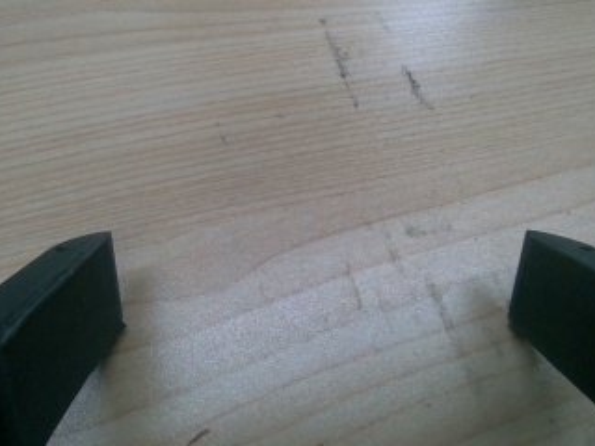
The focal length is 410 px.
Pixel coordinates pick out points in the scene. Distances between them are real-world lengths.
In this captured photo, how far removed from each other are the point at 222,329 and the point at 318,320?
23 mm

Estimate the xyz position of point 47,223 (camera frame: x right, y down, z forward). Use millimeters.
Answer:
(-68, 0, 105)

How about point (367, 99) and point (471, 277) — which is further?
point (367, 99)

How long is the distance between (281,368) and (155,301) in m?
0.035

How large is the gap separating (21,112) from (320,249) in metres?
0.104

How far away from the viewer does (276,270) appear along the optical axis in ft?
0.338

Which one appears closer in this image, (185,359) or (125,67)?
(185,359)

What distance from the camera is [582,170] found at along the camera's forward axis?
0.121 m

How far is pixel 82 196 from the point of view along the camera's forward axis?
11.0 cm

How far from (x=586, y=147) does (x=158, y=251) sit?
0.128 m

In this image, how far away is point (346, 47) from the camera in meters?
0.139

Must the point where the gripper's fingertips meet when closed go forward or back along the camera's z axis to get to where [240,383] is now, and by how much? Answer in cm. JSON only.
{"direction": "back", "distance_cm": 2.4}

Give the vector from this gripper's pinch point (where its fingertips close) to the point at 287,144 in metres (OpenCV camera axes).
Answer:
(-0.006, -0.031, 0.007)

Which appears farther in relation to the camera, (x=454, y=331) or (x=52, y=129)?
(x=52, y=129)

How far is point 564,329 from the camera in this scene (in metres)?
0.074

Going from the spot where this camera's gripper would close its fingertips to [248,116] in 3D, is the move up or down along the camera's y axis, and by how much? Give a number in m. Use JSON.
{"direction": "up", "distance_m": 0.041}

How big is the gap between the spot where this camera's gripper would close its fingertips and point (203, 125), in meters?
0.049

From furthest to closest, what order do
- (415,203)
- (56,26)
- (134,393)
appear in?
1. (56,26)
2. (415,203)
3. (134,393)

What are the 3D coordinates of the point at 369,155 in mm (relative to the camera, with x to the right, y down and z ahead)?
(21, -20, 120)

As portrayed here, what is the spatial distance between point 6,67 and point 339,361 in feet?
0.466

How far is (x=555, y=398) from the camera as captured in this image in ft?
0.304

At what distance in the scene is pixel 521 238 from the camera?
110 mm

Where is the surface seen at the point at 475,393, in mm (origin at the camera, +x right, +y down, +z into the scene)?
(40, 38, 92)

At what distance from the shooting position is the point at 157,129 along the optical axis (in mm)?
121

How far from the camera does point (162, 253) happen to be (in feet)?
0.339

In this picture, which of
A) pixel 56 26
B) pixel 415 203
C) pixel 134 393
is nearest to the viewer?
pixel 134 393

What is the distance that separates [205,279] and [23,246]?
0.050m
